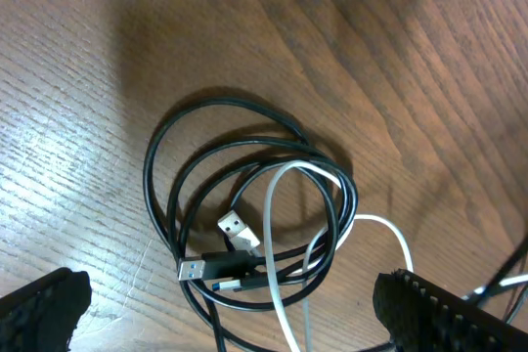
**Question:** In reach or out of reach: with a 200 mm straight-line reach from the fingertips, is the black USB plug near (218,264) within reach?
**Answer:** yes

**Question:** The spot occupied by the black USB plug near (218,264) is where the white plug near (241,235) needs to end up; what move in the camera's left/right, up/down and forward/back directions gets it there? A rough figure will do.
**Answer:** left by 13 mm, then down by 15 mm, then back by 10 mm

